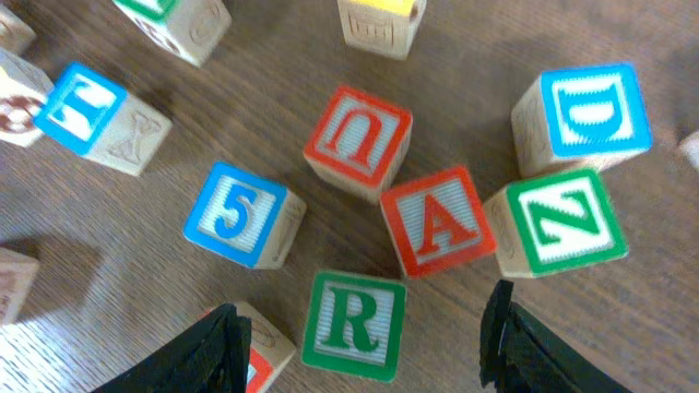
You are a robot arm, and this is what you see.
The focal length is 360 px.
Comparing how far point (374, 309) and point (79, 104) are from the camera, the nearer is point (374, 309).
